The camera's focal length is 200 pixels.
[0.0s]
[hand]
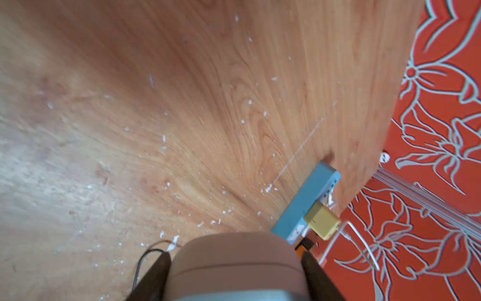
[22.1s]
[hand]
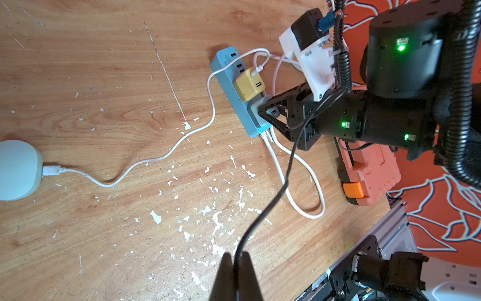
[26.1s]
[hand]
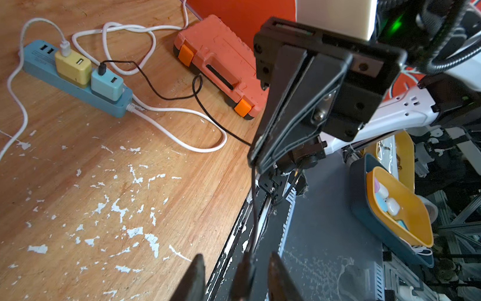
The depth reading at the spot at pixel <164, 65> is 47.3 centimetres.
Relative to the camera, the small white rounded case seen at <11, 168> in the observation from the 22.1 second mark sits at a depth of 19.7 centimetres.
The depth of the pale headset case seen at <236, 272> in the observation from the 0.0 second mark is 6.8 centimetres.
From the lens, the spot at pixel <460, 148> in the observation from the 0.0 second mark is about 49.1 centimetres away.
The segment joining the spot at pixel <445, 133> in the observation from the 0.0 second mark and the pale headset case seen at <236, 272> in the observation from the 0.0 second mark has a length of 65.9 centimetres.
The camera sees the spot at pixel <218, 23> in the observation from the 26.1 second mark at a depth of 56.4 centimetres.
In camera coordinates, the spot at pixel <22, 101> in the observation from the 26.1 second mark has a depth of 29.5 centimetres.
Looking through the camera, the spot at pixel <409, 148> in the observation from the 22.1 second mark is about 20.1 centimetres away.
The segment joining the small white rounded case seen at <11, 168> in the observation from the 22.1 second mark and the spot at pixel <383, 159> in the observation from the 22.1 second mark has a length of 69.4 centimetres.
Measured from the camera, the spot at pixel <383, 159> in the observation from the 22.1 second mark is 52.5 centimetres away.
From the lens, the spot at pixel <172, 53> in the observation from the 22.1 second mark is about 33.7 centimetres away.
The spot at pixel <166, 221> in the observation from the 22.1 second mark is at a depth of 28.6 centimetres.
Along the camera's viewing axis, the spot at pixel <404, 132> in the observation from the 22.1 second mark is 19.5 centimetres out.
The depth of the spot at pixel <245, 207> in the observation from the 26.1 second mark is 44.3 centimetres.
